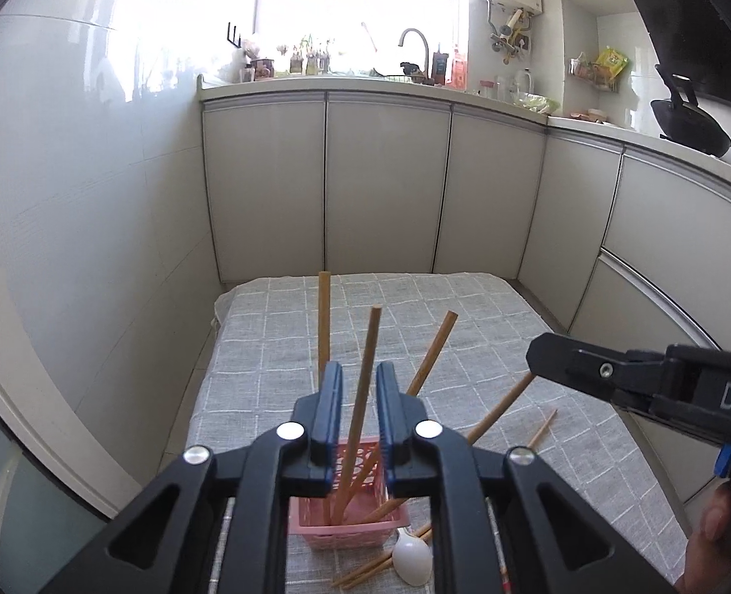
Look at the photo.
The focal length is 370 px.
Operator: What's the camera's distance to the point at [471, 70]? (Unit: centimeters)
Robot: 115.9 centimetres
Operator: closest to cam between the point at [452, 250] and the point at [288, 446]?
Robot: the point at [288, 446]
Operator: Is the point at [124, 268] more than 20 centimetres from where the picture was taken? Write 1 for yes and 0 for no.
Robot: 1
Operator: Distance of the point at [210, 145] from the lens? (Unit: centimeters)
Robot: 77.2 centimetres
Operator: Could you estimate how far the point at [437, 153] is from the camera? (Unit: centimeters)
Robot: 88.7 centimetres
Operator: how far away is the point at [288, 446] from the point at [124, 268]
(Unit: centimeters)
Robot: 59.6 centimetres
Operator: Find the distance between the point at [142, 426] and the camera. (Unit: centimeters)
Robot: 47.0 centimetres
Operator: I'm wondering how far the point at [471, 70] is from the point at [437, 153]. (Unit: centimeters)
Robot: 77.5 centimetres
